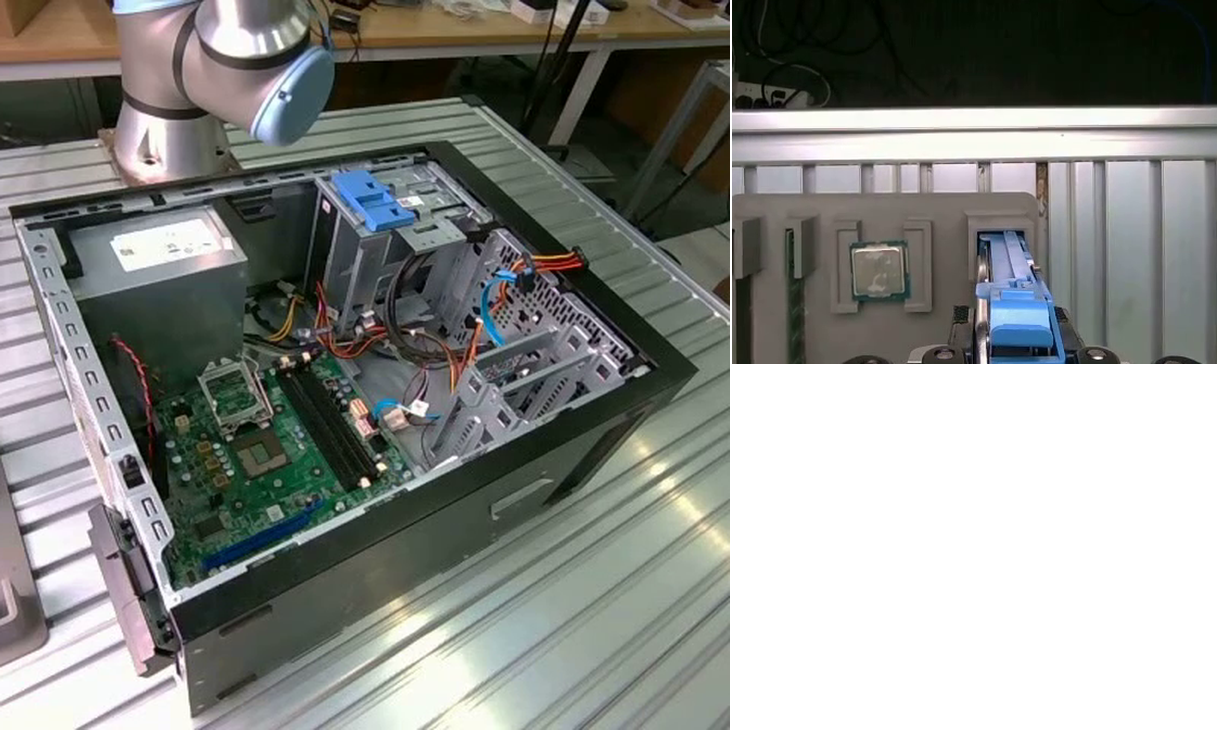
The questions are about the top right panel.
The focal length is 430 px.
(1) how wide would u say the processor chip located at <878, 271> is
A rough figure will do.
Solution: Approx. 4 cm.
(2) Work out whether the grey fixture located at <889, 208> or the disk located at <1013, 319> is the more distant one.
Solution: The grey fixture.
(3) In three-dimensional space, how far apart are the processor chip located at <878, 271> and the disk located at <1013, 319>? A rough figure will do.
Solution: Approx. 17 cm.
